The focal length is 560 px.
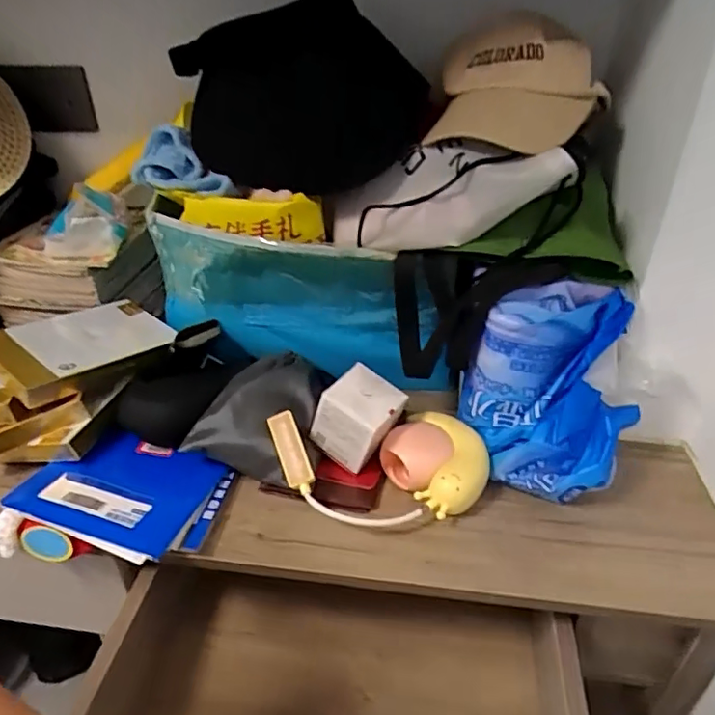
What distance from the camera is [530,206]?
0.545 m

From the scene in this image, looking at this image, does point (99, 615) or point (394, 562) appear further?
point (99, 615)

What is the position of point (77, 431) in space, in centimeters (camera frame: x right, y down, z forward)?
(-28.9, 7.7, 58.0)

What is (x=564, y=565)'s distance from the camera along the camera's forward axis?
0.503 meters

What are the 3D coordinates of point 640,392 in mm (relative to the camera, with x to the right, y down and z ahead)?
(269, 33, 529)

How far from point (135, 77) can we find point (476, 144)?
46.3cm

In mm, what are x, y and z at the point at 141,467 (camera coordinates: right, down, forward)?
(-224, 114, 583)

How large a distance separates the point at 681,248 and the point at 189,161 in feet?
1.734

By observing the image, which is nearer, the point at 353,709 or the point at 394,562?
the point at 394,562

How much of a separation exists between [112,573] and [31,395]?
0.676 feet

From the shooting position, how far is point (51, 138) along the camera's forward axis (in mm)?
854

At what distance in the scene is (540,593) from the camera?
1.576 ft

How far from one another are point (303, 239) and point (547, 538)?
0.383 metres

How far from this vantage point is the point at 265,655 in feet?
1.968

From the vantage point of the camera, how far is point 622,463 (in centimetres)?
60.1

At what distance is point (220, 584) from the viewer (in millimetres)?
661

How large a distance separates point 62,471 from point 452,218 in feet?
1.530

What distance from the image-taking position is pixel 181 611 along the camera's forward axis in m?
0.615

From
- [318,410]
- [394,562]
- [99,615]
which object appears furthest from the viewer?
[99,615]

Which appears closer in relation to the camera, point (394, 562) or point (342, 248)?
point (394, 562)

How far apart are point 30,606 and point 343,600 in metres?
0.351

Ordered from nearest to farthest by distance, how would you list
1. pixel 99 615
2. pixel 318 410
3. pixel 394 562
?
pixel 394 562 → pixel 318 410 → pixel 99 615

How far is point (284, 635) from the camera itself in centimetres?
62.1
